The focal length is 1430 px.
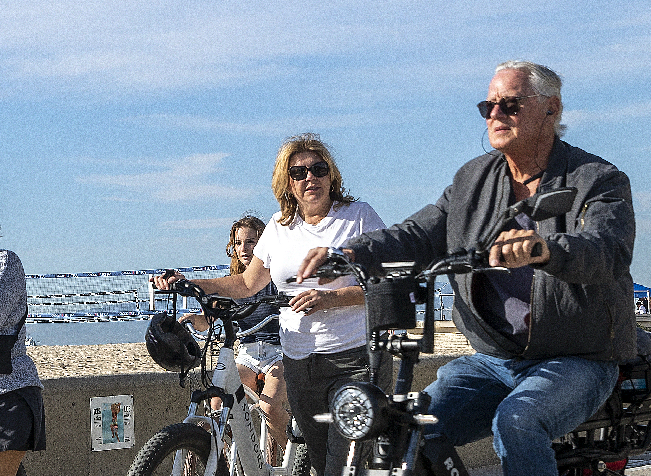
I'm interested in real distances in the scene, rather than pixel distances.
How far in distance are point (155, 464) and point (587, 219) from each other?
2.24 metres

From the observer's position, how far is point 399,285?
410 centimetres

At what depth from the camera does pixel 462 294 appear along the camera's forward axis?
4.43 m

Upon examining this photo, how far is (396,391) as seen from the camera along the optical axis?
13.3 ft

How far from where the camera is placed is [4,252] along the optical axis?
579 cm

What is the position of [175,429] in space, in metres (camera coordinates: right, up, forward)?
(-0.61, -0.78, 5.79)

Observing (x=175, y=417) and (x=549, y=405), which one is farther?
(x=175, y=417)

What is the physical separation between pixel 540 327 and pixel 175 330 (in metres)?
2.57

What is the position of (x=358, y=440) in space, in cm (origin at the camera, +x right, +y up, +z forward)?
(9, -55, 390)

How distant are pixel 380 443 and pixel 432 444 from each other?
6.6 inches

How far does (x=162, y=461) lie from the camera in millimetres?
5689

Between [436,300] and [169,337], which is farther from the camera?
[169,337]

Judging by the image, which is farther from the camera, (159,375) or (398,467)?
(159,375)

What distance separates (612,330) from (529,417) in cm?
46

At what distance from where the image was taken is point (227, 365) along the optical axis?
628 cm

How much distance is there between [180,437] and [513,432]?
205cm

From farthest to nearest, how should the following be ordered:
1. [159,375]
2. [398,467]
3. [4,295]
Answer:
[159,375] → [4,295] → [398,467]

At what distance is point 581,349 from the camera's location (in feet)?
14.2

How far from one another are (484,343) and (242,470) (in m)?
2.08

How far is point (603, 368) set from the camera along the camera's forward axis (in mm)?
4406

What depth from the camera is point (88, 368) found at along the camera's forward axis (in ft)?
68.4

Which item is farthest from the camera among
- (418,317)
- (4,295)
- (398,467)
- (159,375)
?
(159,375)

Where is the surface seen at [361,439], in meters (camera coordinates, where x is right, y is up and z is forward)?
(0.10, -0.55, 3.89)
